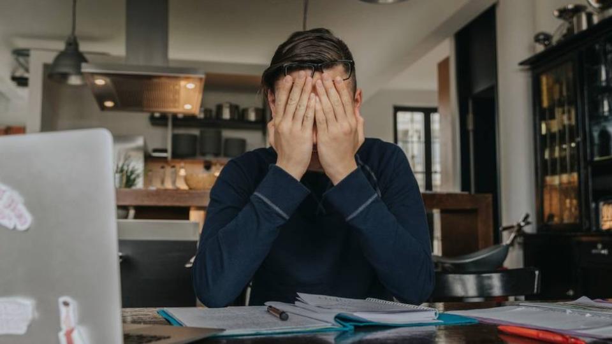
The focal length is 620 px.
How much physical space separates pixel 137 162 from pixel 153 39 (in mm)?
2940

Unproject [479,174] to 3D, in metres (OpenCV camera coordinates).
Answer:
(1.56, 0.03, 5.62)

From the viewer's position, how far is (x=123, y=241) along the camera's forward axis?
2.43 metres

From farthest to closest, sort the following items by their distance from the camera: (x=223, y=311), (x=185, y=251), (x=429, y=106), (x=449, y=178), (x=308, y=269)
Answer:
(x=429, y=106) > (x=449, y=178) > (x=185, y=251) > (x=308, y=269) > (x=223, y=311)

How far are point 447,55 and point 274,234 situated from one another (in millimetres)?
6389

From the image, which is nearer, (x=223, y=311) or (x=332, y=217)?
(x=223, y=311)

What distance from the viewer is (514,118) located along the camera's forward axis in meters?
4.50

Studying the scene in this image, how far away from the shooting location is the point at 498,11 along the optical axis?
4824 mm

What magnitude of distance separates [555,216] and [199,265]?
337cm

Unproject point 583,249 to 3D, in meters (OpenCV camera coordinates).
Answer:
(1.54, 0.43, 3.47)

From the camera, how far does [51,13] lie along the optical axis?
559cm

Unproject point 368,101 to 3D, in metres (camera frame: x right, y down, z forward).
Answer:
(0.94, -1.05, 9.29)

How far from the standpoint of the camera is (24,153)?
0.54m

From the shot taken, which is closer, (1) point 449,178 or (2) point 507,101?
(2) point 507,101

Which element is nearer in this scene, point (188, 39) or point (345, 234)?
point (345, 234)

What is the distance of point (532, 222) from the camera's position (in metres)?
4.42

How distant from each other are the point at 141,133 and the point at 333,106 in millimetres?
6516

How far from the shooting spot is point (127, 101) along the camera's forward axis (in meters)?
4.64

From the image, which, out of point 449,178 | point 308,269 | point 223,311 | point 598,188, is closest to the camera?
point 223,311

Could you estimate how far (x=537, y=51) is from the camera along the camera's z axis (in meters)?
4.45

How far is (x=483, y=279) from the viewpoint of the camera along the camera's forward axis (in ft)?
4.44

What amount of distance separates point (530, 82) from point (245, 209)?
3.83m

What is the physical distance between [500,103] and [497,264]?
7.63 feet
